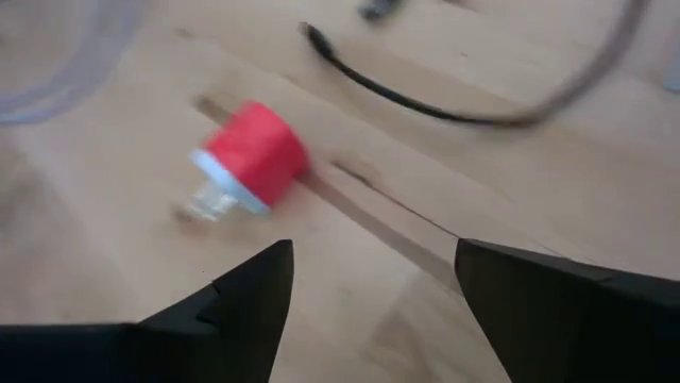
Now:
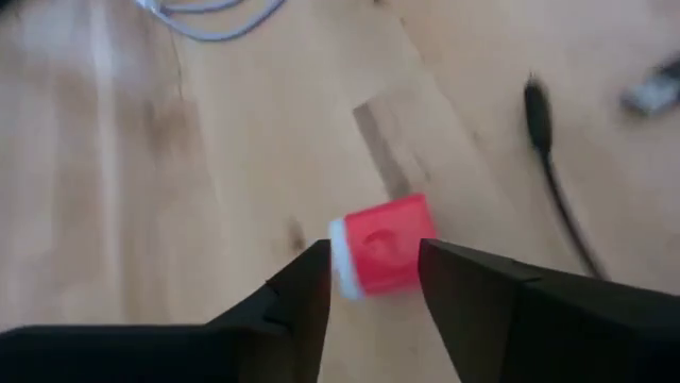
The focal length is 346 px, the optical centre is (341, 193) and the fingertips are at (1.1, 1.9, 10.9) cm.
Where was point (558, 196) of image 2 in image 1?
[354, 76]
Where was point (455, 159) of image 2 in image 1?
[282, 96]
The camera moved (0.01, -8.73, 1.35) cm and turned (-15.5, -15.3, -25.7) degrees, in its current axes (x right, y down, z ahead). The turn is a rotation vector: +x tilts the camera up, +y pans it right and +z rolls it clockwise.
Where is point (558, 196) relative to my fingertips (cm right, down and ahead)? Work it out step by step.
Same point in image 1: (354, 76)
Lens distortion: small
With the camera's turn undone = (354, 76) rotated by (15.5, 15.3, 25.7) degrees = (542, -7)
Disparity in y = -7 - 196 = -203 px
Pixels from centre = -7 - 193 = -200 px
Depth = (focal length × move down - pixels from centre × move ahead) / disparity = (346 × (-8.73) - (-200) × 1.35) / (-203) = (-3020.58 - (-270)) / (-203) = -2750.58 / (-203) = 13.5 cm
Right of the camera = (x - centre x) × depth / focal length = (558 - 341) × 13.5 / 346 = 8.5 cm
Down from the camera = (y - centre y) × depth / focal length = (196 - 193) × 13.5 / 346 = 0.1 cm
From the fingertips = (right, down, depth) - fingertips = (8.5, 0.1, 13.5) - (1.1, 1.9, 10.9) = (7.4, -1.8, 2.6) cm
Between the fingers? no
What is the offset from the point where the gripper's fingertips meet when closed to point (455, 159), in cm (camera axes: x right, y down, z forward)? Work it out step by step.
Same point in image 1: (282, 96)
Lens distortion: small
With the camera's turn undone = (282, 96) rotated by (15.5, 15.3, 25.7) degrees = (448, -12)
Disparity in y = -12 - 159 = -171 px
Pixels from centre = -12 - 193 = -205 px
Depth = (focal length × move down - pixels from centre × move ahead) / disparity = (346 × (-8.73) - (-205) × 1.35) / (-171) = (-3020.58 - (-276.75)) / (-171) = -2743.83 / (-171) = 16.0 cm
Right of the camera = (x - centre x) × depth / focal length = (455 - 341) × 16.0 / 346 = 5.3 cm
Down from the camera = (y - centre y) × depth / focal length = (159 - 193) × 16.0 / 346 = -1.6 cm
From the fingertips = (right, down, depth) - fingertips = (5.3, -1.6, 16.0) - (1.1, 1.9, 10.9) = (4.2, -3.5, 5.1) cm
Between the fingers? no
